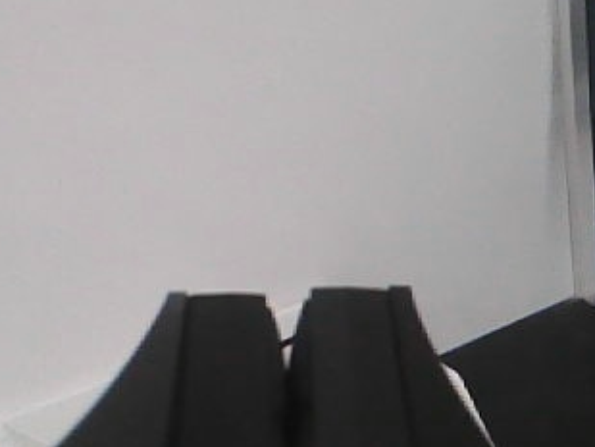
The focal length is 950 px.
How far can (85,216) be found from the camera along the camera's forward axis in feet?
2.445

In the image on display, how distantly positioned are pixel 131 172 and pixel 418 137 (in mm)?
288

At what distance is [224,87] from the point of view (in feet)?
2.554

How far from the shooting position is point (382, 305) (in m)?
0.111

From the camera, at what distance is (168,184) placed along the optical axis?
2.542 feet

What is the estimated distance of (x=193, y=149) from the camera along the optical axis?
0.778 metres

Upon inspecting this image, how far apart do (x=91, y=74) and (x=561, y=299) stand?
0.592 m

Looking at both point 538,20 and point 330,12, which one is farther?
point 538,20

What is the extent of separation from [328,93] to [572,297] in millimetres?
402

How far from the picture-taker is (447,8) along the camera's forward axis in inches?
34.52

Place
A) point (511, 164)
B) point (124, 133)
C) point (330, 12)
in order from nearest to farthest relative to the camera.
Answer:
point (124, 133), point (330, 12), point (511, 164)

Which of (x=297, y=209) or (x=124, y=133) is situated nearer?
(x=124, y=133)

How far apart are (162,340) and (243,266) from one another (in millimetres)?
731

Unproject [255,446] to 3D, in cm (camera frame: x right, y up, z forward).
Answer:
(-0.4, -2.0, 9.0)

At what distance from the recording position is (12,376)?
75.0 centimetres

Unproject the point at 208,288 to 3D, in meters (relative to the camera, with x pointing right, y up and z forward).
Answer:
(-0.076, -0.055, 0.825)

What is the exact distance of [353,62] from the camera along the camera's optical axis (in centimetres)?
83.7

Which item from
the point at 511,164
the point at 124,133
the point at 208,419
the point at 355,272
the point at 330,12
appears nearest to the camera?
the point at 208,419

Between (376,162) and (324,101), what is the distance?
3.36 inches

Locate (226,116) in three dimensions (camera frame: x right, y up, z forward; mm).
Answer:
(-60, 89, 785)

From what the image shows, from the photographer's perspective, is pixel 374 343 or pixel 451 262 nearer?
pixel 374 343

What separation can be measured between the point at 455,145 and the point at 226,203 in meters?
0.250

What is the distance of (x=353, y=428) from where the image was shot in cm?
9.0
